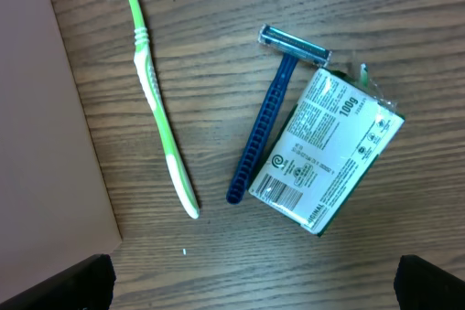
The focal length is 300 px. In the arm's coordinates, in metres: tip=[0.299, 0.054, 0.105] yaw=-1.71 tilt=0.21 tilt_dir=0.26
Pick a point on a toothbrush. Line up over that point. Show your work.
Toothbrush: at (144, 62)
Where the gripper would land: (262, 187)
Offset right in the image ≈ -0.078 m
Offset up in the image ≈ 0.075 m
Image right, in the arm's axes = (cos(yaw), sin(yaw)) = (cos(-1.71), sin(-1.71)) = (-0.139, -0.990)
Image up, in the arm's axes = (-sin(yaw), cos(yaw)) = (0.990, -0.139)
Move = offset right × image right + offset up × image up = -0.078 × (-0.139, -0.990) + 0.075 × (0.990, -0.139) = (0.085, 0.067) m
Target = tip + move = (0.299, 0.054) + (0.085, 0.067) = (0.384, 0.121) m
Distance to move = √(0.085² + 0.067²) = 0.108 m
Lined up already (within 0.02 m)? 0.108 ≥ 0.02, so no
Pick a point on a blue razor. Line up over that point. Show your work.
Blue razor: at (298, 49)
Where the gripper would land: (262, 187)
Offset right in the image ≈ 0.019 m
Offset up in the image ≈ 0.080 m
Image right, in the arm's axes = (cos(yaw), sin(yaw)) = (cos(-1.71), sin(-1.71)) = (-0.139, -0.990)
Image up, in the arm's axes = (-sin(yaw), cos(yaw)) = (0.990, -0.139)
Move = offset right × image right + offset up × image up = 0.019 × (-0.139, -0.990) + 0.080 × (0.990, -0.139) = (0.077, -0.030) m
Target = tip + move = (0.299, 0.054) + (0.077, -0.030) = (0.376, 0.024) m
Distance to move = √(0.077² + (-0.030)²) = 0.083 m
Lined up already (within 0.02 m)? 0.083 ≥ 0.02, so no
